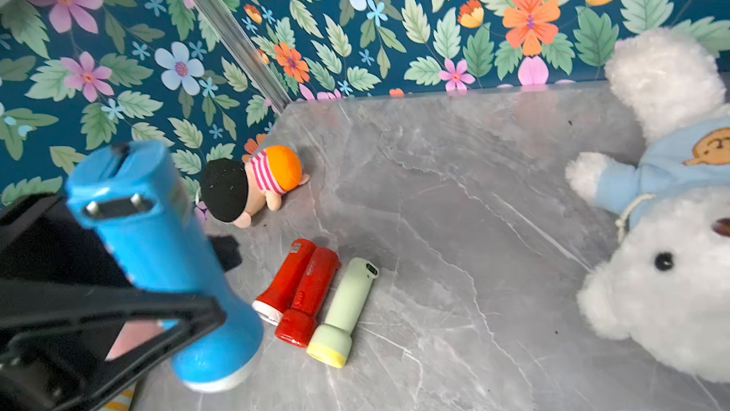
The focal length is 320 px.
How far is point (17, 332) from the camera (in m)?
0.114
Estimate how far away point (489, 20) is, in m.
0.433
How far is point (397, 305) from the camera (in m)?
0.388
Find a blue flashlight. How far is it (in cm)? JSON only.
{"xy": [131, 202], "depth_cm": 11.2}
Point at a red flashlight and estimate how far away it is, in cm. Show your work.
Location: (297, 323)
Opposite edges: (289, 343), (332, 251)
Size in the image = √((332 - 289)² + (343 - 251)²) = 102 px
True size ≈ 12.3 cm
Depth = focal length × true size / size in the image = 320 × 12.3 / 102 = 38.6 cm
